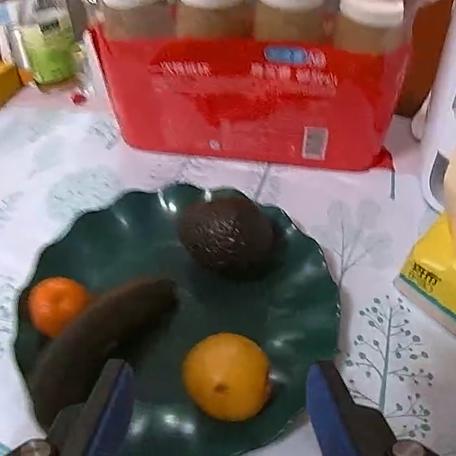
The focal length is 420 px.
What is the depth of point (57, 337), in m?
0.255
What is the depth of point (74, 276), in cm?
32.7
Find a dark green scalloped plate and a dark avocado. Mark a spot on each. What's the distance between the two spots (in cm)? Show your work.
Dark green scalloped plate: pixel (288, 309), depth ≈ 30.4 cm
Dark avocado: pixel (227, 235), depth ≈ 30.2 cm
Offset across the image ≈ 7.0 cm
Depth offset = 30.4 - 30.2 = 0.2 cm
Straight-line distance = sqrt(offset across the image^2 + depth offset^2) = sqrt(7.0^2 + 0.2^2) = 7.0 cm
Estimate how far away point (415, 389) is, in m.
0.269
